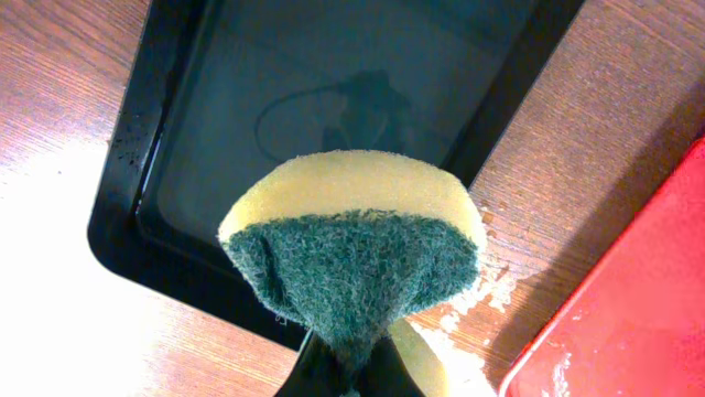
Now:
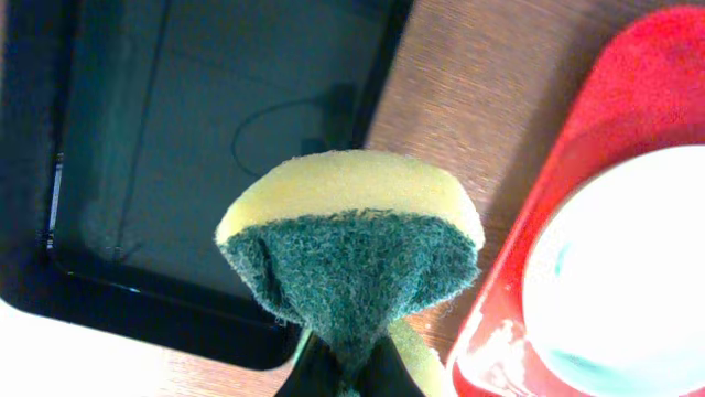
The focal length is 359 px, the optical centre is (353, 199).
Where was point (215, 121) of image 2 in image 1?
[322, 113]
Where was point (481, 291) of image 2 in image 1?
[554, 318]
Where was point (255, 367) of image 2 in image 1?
hidden
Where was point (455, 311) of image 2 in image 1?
[517, 332]
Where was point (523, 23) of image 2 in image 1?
[652, 58]
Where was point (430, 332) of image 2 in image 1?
[486, 348]
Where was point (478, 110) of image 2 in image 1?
[585, 140]
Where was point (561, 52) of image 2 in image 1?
[684, 92]
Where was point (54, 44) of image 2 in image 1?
[184, 16]
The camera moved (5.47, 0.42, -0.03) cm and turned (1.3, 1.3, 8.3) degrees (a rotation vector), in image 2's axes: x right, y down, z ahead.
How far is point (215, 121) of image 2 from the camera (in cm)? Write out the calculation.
Match in image 1: (322, 113)
Lens distortion: small
Corrected for the turn = (322, 113) rotated by (-1.3, -1.3, -8.3) degrees = (302, 127)
Disparity in x = 302 - 215 = 87 px
Pixels from centre = 302 - 353 = -51 px
Depth = (focal length * move right - pixels from centre * move ahead) / disparity = (359 * 5.47 - (-51) * (-0.03)) / 87 = (1963.73 - 1.53) / 87 = 1962.2 / 87 = 22.6 cm
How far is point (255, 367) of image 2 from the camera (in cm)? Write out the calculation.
Match in image 1: hidden, so can't triangulate
Depth ~ 22.6 cm
